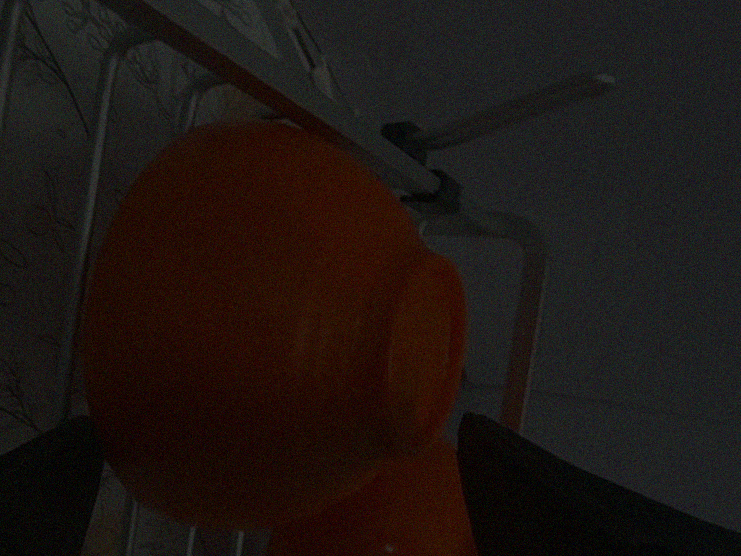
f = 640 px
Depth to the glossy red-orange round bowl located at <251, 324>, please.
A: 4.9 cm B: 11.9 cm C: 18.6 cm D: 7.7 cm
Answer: B
